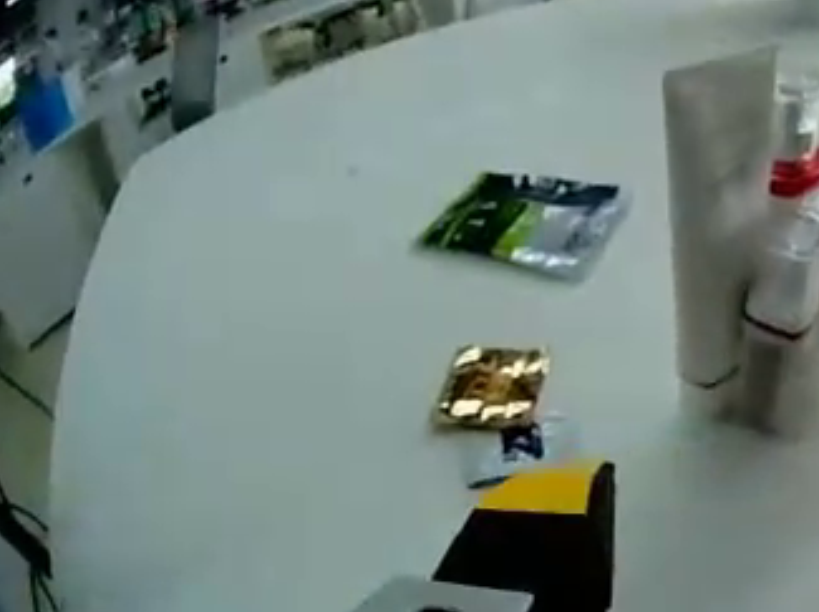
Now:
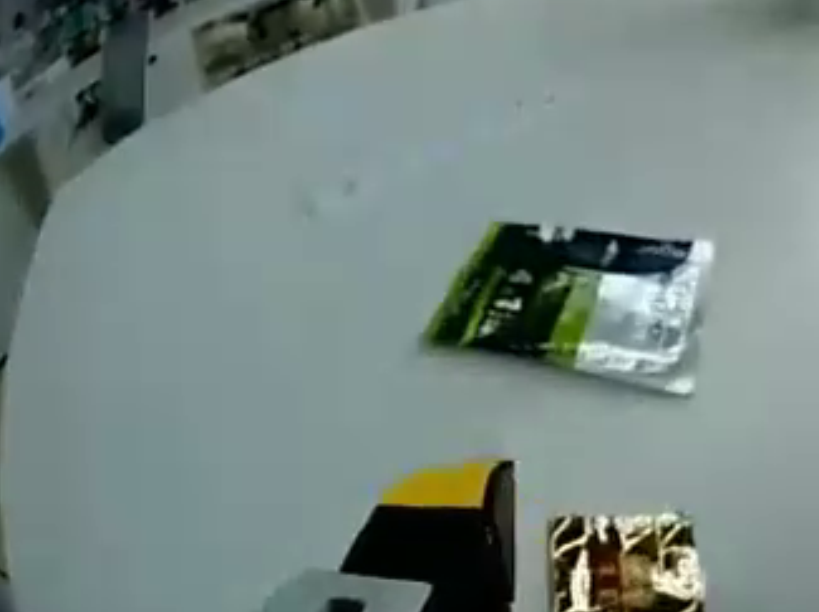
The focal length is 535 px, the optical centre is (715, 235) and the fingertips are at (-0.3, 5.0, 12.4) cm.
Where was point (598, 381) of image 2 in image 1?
[524, 269]
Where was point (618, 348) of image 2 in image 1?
[543, 250]
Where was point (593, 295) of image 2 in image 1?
[537, 218]
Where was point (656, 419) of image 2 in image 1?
[557, 295]
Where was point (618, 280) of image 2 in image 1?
[556, 209]
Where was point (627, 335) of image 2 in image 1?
[553, 243]
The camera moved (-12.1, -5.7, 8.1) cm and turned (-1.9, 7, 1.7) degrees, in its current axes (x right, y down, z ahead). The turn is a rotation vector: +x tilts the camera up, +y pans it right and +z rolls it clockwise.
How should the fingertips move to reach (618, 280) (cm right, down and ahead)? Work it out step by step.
Match in image 1: (556, 209)
Lens distortion: small
With the camera's turn undone = (556, 209) rotated by (1.9, -7, -1.7) degrees = (480, 196)
Disparity in x = 480 − 618 = -138 px
Pixels from centre = 480 − 715 = -235 px
Depth = (focal length × move right − pixels from centre × move ahead) ÷ disparity = (535 × (-12.1) − (-235) × 8.1) ÷ (-138) = (-6473.5 − (-1903.5)) ÷ (-138) = -4570 ÷ (-138) = 33.1 cm
Right of the camera ≈ -6.1 cm
Down from the camera ≈ 2.9 cm
From the fingertips = (right, down, depth) − fingertips = (-6.1, 2.9, 33.1) − (-0.3, 5.0, 12.4) = (-5.8, -2.1, 20.7) cm
Between the fingers? no
